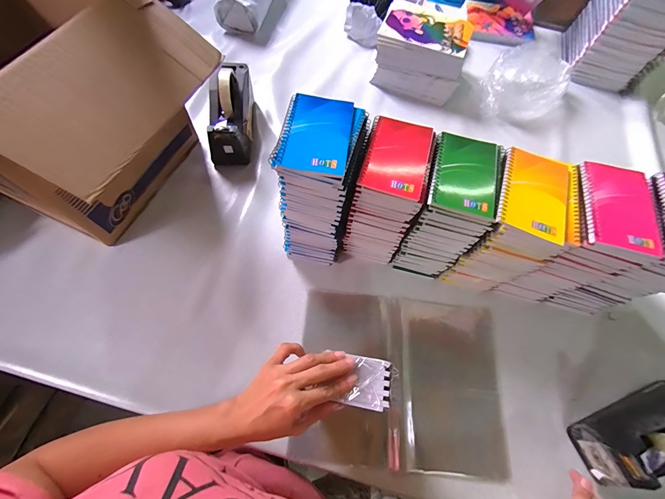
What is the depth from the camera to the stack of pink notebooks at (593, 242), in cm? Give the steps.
Opposite edges: (494, 290), (661, 232)
Real size parallel to the image plane ≈ 28.3 cm
Size in pixels = sqrt((661 - 494)^2 + (290 - 232)^2) = 177 px
Focal length ≈ 300 px
Depth = focal length * real size / size in pixels = 300 * 28.3 / 177 = 48.0 cm
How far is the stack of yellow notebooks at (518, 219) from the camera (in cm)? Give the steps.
Opposite edges: (555, 159), (485, 291)
Real size parallel to the image plane ≈ 23.5 cm
Size in pixels = sqrt((555 - 485)^2 + (291 - 159)^2) = 149 px
Depth = focal length * real size / size in pixels = 300 * 23.5 / 149 = 47.3 cm
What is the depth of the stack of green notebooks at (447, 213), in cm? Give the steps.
Opposite edges: (480, 140), (430, 276)
Real size parallel to the image plane ≈ 24.0 cm
Size in pixels = sqrt((480 - 430)^2 + (276 - 140)^2) = 145 px
Depth = focal length * real size / size in pixels = 300 * 24.0 / 145 = 49.7 cm
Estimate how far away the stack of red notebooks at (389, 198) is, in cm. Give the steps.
Opposite edges: (406, 122), (372, 262)
Real size parallel to the image plane ≈ 23.8 cm
Size in pixels = sqrt((406 - 372)^2 + (262 - 122)^2) = 144 px
Depth = focal length * real size / size in pixels = 300 * 23.8 / 144 = 49.6 cm
